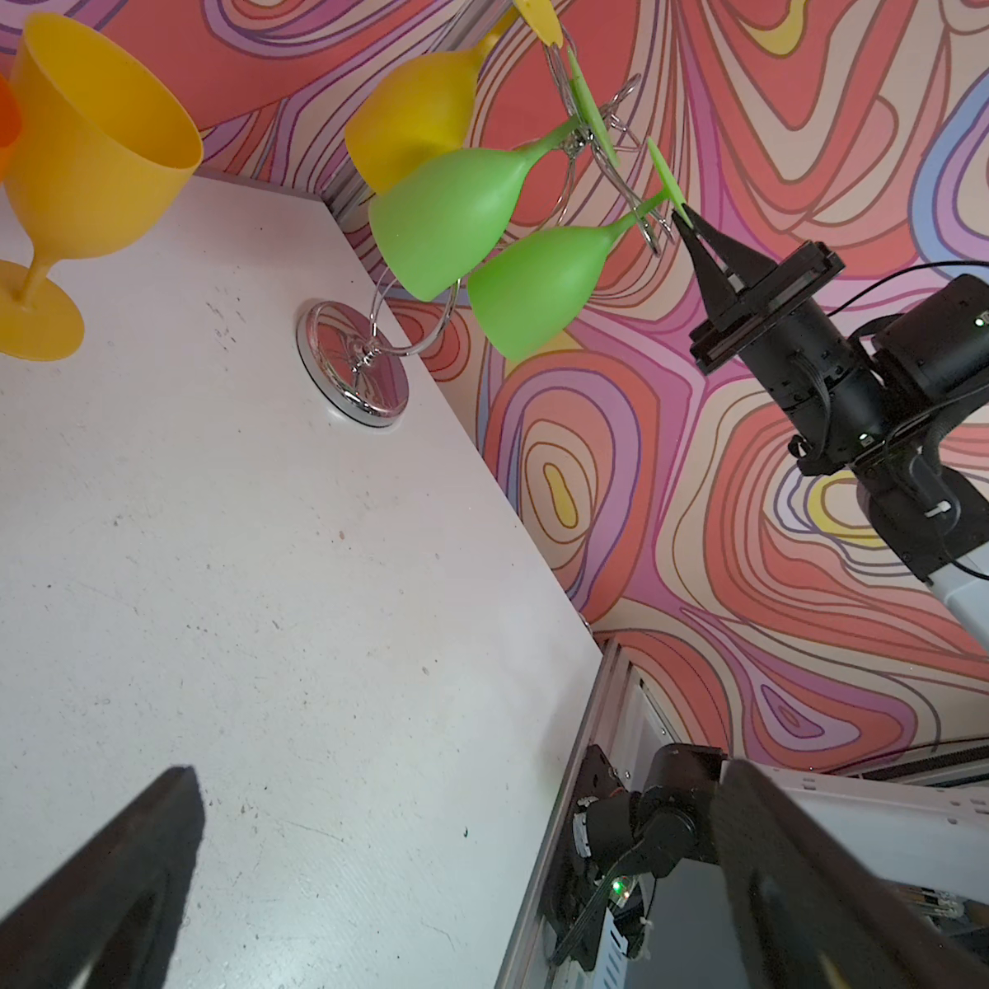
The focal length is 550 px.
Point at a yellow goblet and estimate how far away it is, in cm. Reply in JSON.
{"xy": [107, 159], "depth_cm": 26.9}
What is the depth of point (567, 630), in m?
0.721
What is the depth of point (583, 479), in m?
0.776
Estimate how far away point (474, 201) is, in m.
0.413
